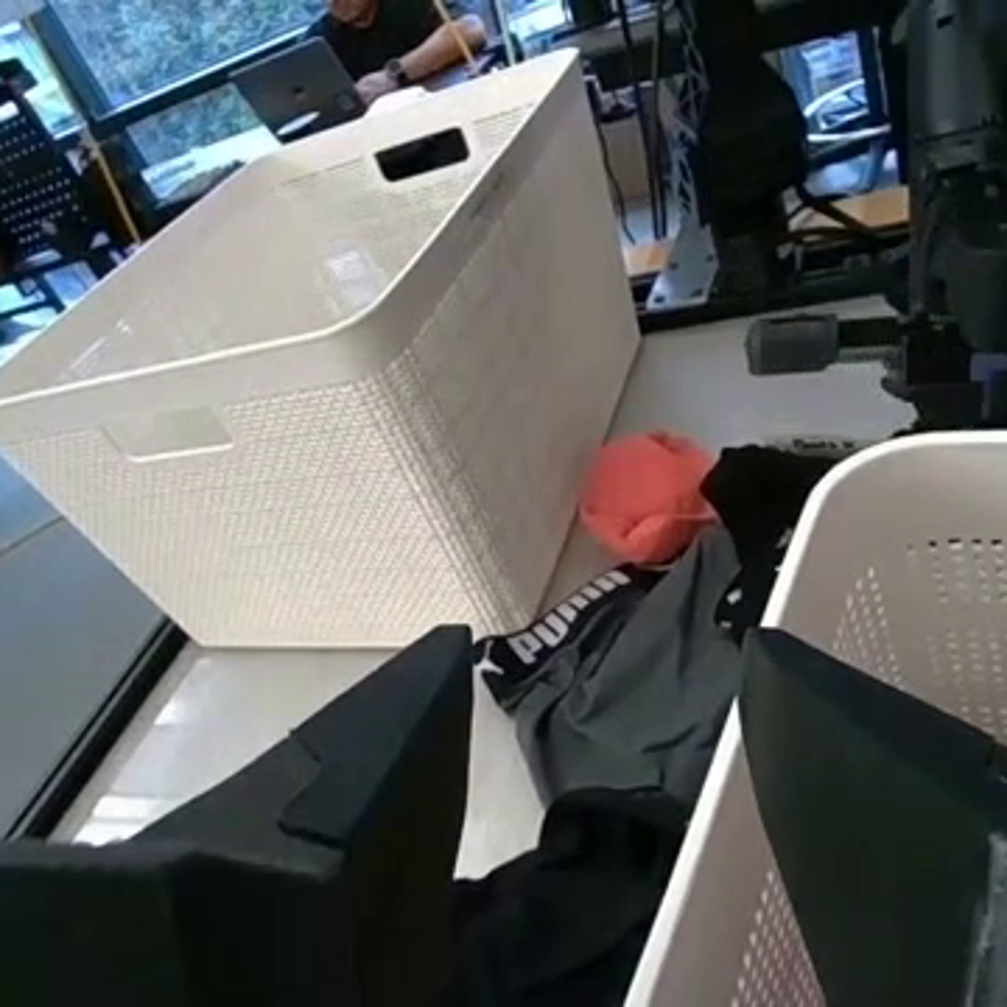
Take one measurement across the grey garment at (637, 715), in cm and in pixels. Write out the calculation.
True span ≈ 11.8 cm
Endpoints: (540, 795), (731, 639)
Span in pixels = √((731 − 540)² + (795 − 639)²) = 247 px
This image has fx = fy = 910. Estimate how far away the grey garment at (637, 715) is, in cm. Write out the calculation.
Depth = focal length × true span / span in pixels = 910 × 11.8 / 247 = 43.5 cm
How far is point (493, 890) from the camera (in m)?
0.36
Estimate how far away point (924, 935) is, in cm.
6.4
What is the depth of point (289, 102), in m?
2.27
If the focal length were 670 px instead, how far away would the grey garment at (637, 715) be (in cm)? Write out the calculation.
Depth = focal length × true span / span in pixels = 670 × 11.8 / 247 = 32.0 cm
